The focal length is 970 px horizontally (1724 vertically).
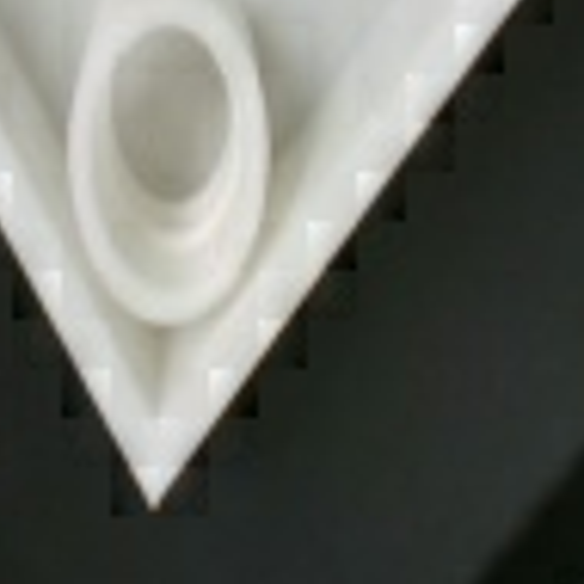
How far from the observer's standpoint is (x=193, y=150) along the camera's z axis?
18.2 cm

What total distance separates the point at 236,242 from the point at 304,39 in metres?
0.032

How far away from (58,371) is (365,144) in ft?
0.226

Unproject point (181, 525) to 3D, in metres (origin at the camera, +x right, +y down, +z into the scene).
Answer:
(-0.023, 0.027, 0.198)

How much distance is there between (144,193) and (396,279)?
0.167 feet

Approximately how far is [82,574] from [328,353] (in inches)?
2.22

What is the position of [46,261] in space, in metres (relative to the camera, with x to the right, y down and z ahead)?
(-0.040, -0.003, 0.156)

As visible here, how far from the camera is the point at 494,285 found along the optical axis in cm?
19.6

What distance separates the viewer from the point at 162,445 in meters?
0.163

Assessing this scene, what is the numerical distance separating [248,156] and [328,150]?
16mm

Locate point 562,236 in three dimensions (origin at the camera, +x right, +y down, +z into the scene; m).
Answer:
(0.053, -0.006, 0.195)

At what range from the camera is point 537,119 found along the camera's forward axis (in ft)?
0.624

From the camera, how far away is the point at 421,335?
0.643 ft

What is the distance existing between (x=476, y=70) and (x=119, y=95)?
0.068 meters

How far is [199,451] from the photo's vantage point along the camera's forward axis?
0.641 feet

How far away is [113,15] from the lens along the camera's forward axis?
0.156 metres

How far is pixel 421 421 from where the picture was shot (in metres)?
0.199

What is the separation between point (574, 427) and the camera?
0.203m
